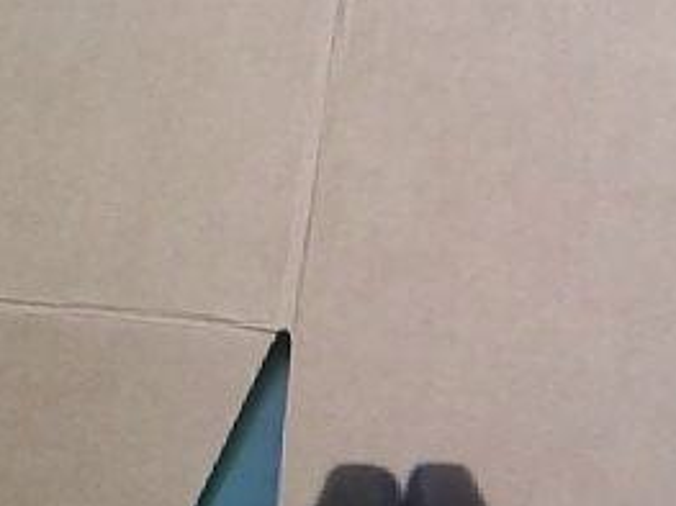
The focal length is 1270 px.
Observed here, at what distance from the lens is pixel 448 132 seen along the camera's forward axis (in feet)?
0.86

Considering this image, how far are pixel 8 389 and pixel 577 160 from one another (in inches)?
4.72

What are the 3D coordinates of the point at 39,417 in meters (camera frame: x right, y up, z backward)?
(-0.055, -0.030, -0.238)

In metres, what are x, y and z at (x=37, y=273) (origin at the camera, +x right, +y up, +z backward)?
(-0.058, -0.004, -0.250)

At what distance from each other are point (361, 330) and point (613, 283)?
0.164 ft

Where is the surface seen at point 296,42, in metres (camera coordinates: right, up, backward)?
(-0.009, 0.045, -0.270)

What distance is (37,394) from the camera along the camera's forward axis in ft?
0.79

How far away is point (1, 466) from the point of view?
235 mm

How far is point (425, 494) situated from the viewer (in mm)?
110

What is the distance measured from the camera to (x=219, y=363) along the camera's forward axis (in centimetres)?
24.1

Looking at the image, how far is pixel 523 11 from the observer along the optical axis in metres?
0.27

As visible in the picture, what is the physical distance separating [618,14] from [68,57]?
0.12 metres

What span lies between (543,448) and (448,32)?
0.304ft

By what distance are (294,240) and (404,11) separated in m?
0.06

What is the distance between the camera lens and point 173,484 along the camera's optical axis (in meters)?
0.23

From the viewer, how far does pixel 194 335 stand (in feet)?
0.80

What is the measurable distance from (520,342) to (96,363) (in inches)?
3.17

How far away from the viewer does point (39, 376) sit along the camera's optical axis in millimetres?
241
